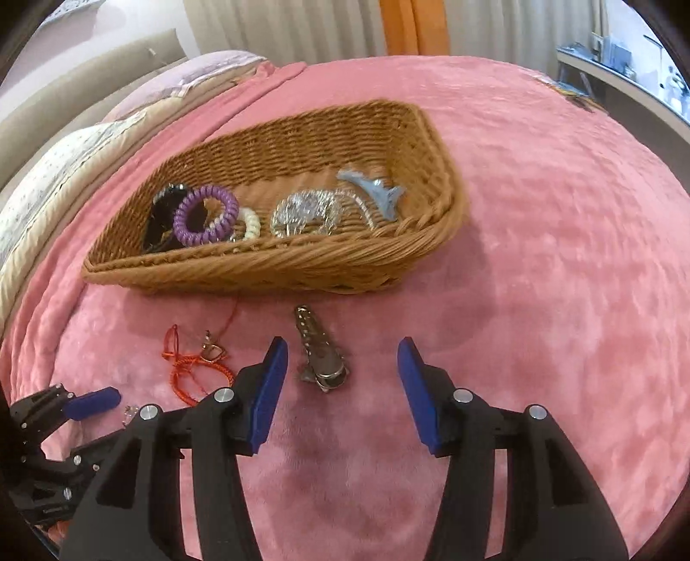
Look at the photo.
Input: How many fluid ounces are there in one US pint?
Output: There are 16 US fluid ounces in one US pint.
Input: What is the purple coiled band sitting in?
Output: A woven basket
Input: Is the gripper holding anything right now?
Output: No, its jaws are open and it isn't holding anything.
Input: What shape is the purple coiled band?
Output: Round
Input: Depth of the wicker basket seen at 302,268 from the viewer in cm?
Output: Maybe 10.1 centimeters.
Input: Tell me the distance from the viewpoint to the point at 170,393. Answer in cm.
Output: Somewhere near 13.2 centimeters.
Input: Check whether the metal hair clip seen at 317,350 lies at a greater depth than the point at 545,151.
Output: No
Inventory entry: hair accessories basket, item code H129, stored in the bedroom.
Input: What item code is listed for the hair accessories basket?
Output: H129
